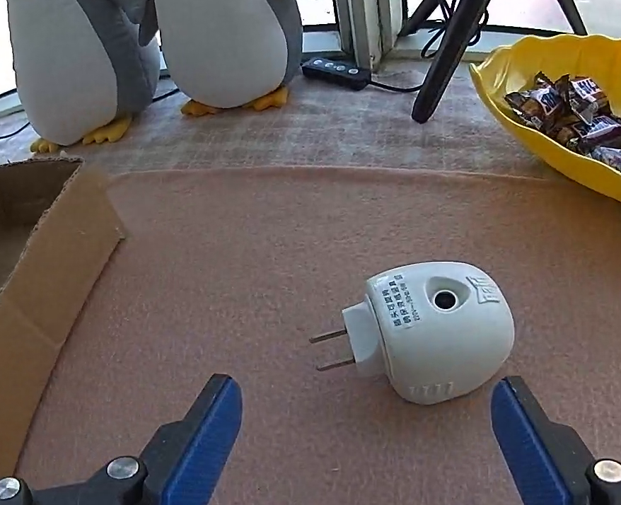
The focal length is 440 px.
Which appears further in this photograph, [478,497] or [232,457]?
[232,457]

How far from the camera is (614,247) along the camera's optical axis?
211 millimetres

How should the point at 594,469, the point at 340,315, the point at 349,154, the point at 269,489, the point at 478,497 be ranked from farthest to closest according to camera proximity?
the point at 349,154 → the point at 340,315 → the point at 269,489 → the point at 478,497 → the point at 594,469

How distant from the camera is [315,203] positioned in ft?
0.914

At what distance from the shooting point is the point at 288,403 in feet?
0.638

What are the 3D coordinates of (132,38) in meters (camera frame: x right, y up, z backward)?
(-0.179, 0.208, -0.367)

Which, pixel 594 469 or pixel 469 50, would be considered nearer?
pixel 594 469

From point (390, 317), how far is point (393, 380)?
0.025 meters

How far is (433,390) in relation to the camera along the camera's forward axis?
163 millimetres

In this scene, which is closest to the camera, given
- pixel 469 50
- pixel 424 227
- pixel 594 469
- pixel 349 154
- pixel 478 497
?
pixel 594 469

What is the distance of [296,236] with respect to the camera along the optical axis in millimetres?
262

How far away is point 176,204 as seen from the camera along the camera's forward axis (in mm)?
306

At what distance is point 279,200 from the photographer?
0.938ft

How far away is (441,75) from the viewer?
0.970ft

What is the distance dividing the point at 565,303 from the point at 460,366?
89 millimetres

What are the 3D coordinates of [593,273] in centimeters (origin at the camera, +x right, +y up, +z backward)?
(15.5, -1.1, -20.4)

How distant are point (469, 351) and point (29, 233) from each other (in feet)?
1.148

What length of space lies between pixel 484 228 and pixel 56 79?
41.0 cm

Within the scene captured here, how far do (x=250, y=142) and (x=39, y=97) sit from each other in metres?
0.253

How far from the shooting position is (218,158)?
1.106 feet

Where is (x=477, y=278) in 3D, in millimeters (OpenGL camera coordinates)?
(67, -10, -167)

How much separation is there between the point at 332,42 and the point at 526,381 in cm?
36.9

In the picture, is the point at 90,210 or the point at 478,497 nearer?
the point at 478,497
